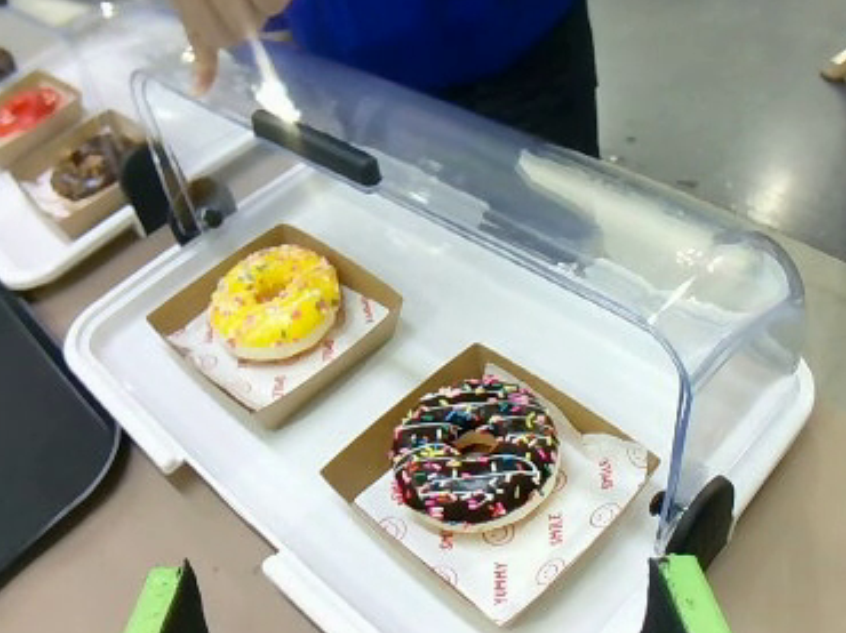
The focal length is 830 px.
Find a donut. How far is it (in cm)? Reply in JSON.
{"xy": [472, 451], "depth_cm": 45.5}
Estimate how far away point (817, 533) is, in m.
0.429
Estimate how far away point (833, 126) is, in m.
2.275
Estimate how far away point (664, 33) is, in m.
2.760
